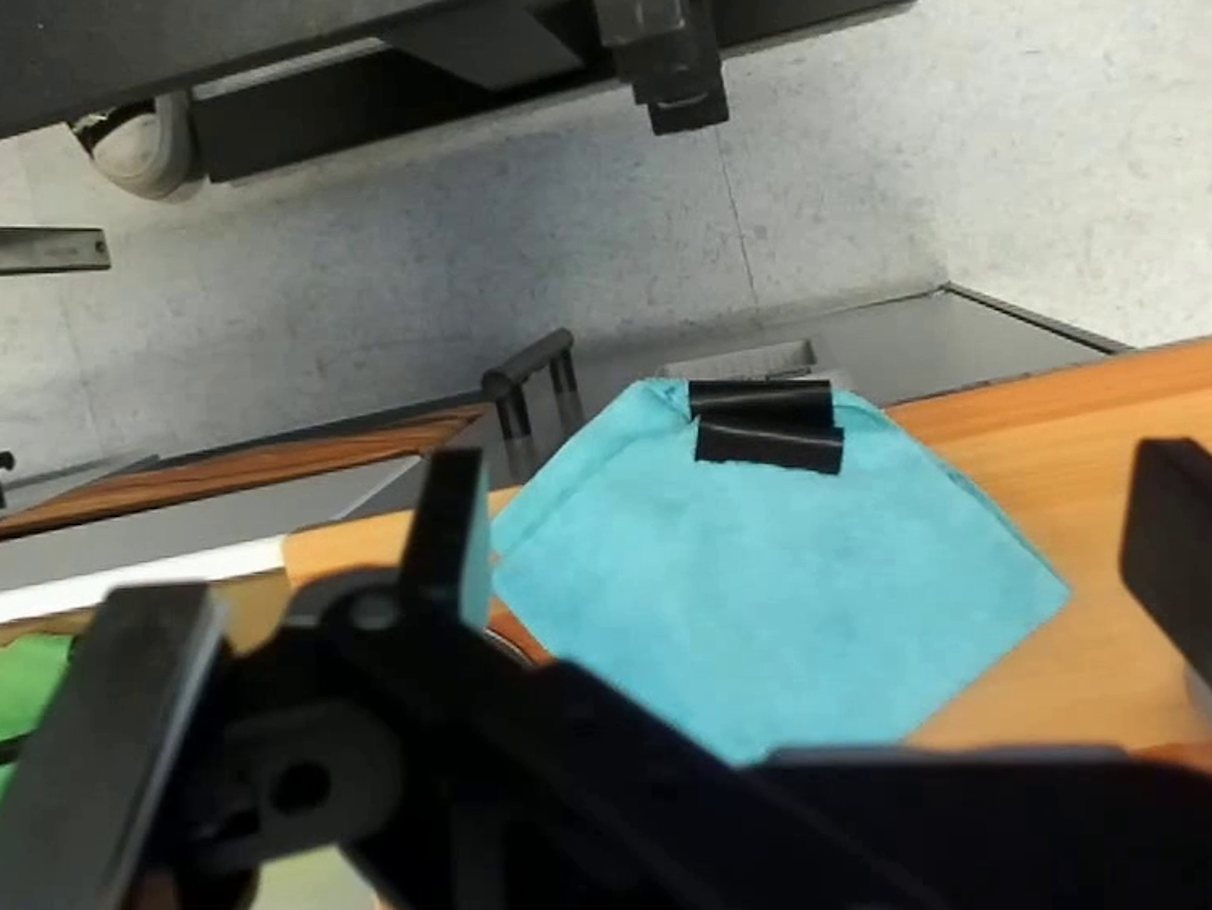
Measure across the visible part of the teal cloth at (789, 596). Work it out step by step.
True size ≈ 15.9 cm
Edge pixels: (603, 410), (918, 725)
Size in pixels = √((918 − 603)² + (725 − 410)²) = 445 px
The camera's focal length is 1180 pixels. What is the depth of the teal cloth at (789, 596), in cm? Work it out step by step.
Depth = focal length × true size ÷ size in pixels = 1180 × 15.9 ÷ 445 = 42.2 cm
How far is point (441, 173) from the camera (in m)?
1.067
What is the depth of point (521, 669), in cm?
9.7
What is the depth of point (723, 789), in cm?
8.3
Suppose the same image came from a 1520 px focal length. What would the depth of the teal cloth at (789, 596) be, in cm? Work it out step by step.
Depth = focal length × true size ÷ size in pixels = 1520 × 15.9 ÷ 445 = 54.3 cm
